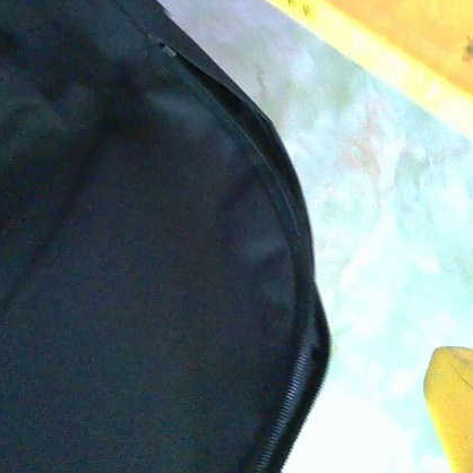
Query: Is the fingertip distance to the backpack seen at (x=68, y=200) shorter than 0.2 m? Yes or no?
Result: yes
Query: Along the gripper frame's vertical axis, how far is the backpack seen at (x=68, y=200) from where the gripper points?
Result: 0.037 m down
